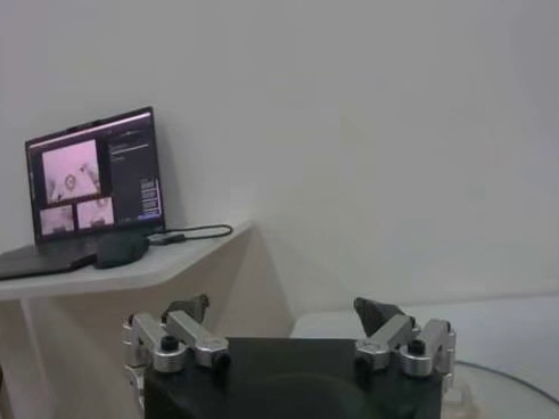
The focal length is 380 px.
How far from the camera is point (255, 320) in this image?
78.4 cm

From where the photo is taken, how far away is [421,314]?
648mm

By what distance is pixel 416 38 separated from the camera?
633mm

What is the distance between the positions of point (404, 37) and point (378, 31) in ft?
0.147

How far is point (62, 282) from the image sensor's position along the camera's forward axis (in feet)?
1.514

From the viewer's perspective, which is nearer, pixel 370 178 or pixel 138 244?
pixel 138 244

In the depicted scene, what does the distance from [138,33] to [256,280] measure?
55.9cm

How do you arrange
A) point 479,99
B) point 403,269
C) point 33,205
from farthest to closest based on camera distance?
point 33,205
point 403,269
point 479,99

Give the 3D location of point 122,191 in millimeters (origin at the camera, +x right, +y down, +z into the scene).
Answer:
(-328, -37, 770)

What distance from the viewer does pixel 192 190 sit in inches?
30.53

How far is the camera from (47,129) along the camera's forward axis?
84.5 cm

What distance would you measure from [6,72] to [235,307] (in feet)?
2.491

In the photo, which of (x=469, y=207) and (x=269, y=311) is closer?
(x=469, y=207)

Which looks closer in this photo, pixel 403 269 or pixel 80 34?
pixel 403 269

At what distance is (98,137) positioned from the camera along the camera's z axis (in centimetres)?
78.2

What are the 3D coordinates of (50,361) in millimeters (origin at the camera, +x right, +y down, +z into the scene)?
(-595, 395, 946)

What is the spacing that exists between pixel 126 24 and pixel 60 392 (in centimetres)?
91.9

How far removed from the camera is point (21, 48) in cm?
82.6

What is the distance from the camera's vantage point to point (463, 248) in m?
0.661

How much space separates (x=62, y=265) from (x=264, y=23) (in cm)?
53.3

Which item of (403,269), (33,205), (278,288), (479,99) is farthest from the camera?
(33,205)

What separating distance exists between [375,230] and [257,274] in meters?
0.251

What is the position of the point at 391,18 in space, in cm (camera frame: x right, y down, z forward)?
(18.9, -32.2, 63.7)
